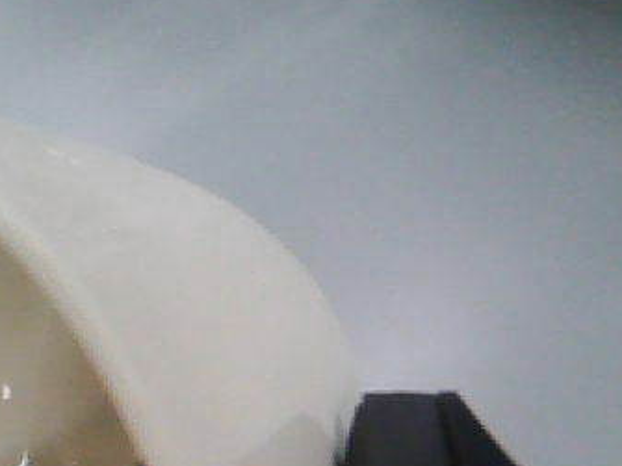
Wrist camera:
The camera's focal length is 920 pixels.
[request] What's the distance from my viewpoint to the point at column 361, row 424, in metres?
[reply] It's about 0.120 metres away.
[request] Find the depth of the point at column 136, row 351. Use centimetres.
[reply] Around 11.8 centimetres.
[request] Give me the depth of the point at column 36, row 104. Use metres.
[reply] I'd estimate 1.746 metres.
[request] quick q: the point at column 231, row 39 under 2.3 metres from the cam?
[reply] yes
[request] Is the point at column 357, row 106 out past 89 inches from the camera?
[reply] no
